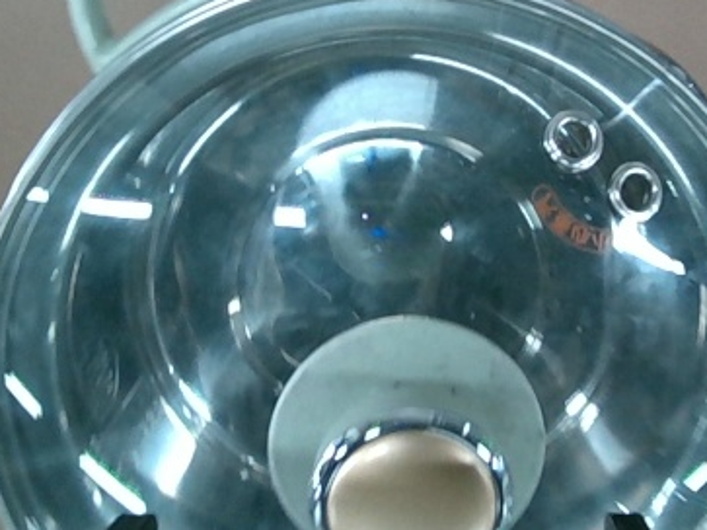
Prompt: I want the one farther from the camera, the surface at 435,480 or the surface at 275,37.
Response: The surface at 275,37.

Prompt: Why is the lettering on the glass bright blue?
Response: It's actually orange-red.

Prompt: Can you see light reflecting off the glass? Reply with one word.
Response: Yes

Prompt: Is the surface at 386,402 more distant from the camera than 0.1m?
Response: Yep.

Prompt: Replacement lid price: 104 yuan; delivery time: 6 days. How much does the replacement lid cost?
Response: 104 yuan

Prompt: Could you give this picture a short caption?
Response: Glass pot lid seen from above

